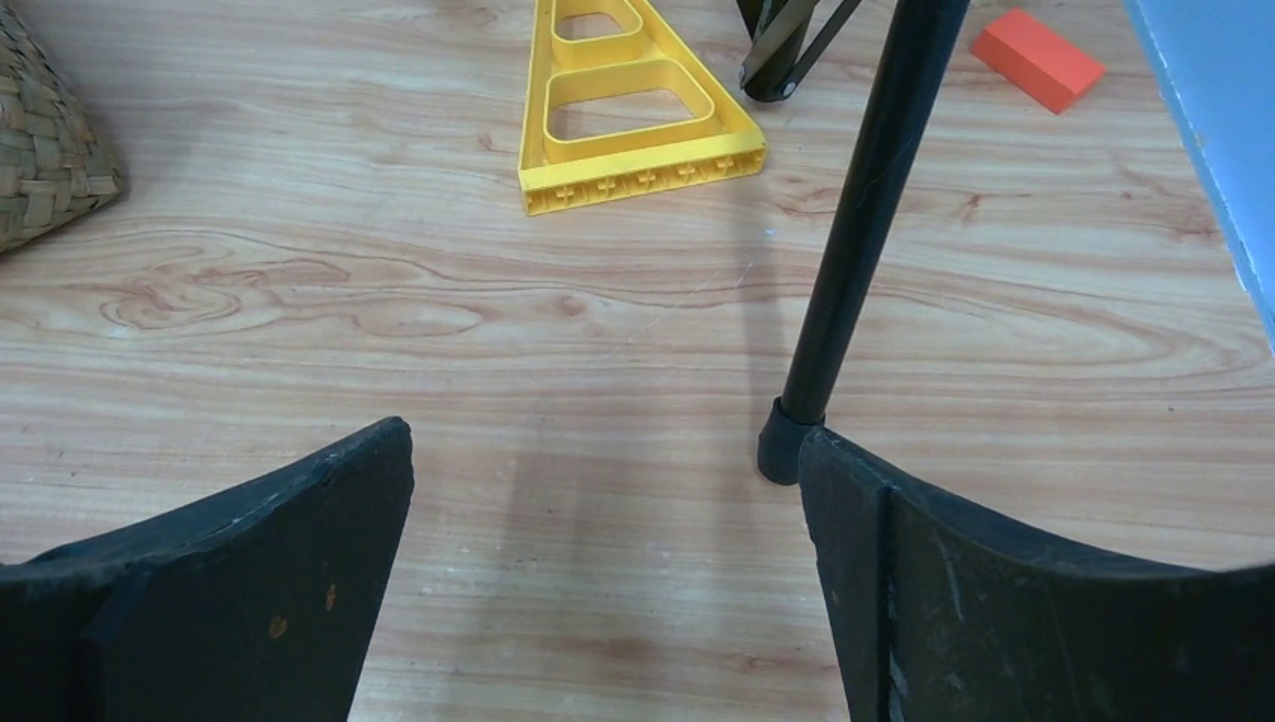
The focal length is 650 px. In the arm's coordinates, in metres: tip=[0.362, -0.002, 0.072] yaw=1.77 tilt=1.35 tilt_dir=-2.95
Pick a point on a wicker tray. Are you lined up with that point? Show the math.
Wicker tray: pixel (59, 172)
Going straight down, the gripper lands at: (602, 501)
Offset right in the image ≈ -0.186 m
Offset up in the image ≈ 0.101 m
Image right, in the arm's axes = (cos(yaw), sin(yaw)) = (cos(1.77), sin(1.77)) = (-0.198, 0.980)
Image up, in the arm's axes = (-sin(yaw), cos(yaw)) = (-0.980, -0.198)
Move = offset right · image right + offset up · image up = -0.186 · (-0.198, 0.980) + 0.101 · (-0.980, -0.198) = (-0.062, -0.202) m
Target = tip + move = (0.362, -0.002) + (-0.062, -0.202) = (0.300, -0.204) m
Length of the move = √((-0.062)² + (-0.202)²) = 0.211 m
Lined up (within 0.02 m)? 0.211 ≥ 0.02, so no
